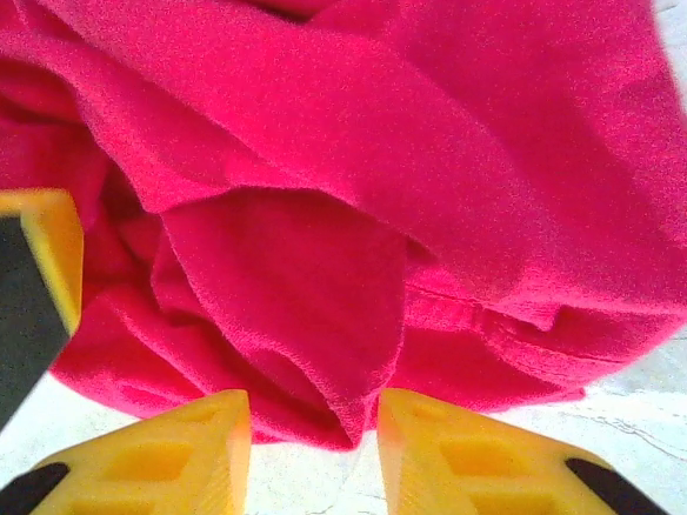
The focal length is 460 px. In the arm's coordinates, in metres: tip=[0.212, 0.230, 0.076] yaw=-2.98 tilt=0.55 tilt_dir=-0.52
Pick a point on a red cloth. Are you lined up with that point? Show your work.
Red cloth: pixel (355, 175)
Where the gripper would land: (346, 377)
Gap right in the picture ≈ 0.006 m
Gap up in the picture ≈ 0.047 m
Picture right, in the arm's axes = (cos(yaw), sin(yaw)) = (cos(-2.98), sin(-2.98)) = (-0.987, -0.161)
Picture up, in the arm's axes = (-sin(yaw), cos(yaw)) = (0.161, -0.987)
Move = gap right × picture right + gap up × picture up = 0.006 × (-0.987, -0.161) + 0.047 × (0.161, -0.987) = (0.002, -0.047) m
New position = tip + move = (0.212, 0.230) + (0.002, -0.047) = (0.214, 0.183) m
Distance to move = √(0.002² + (-0.047)²) = 0.047 m
Lined up (within 0.02 m)? 0.047 ≥ 0.02, so no
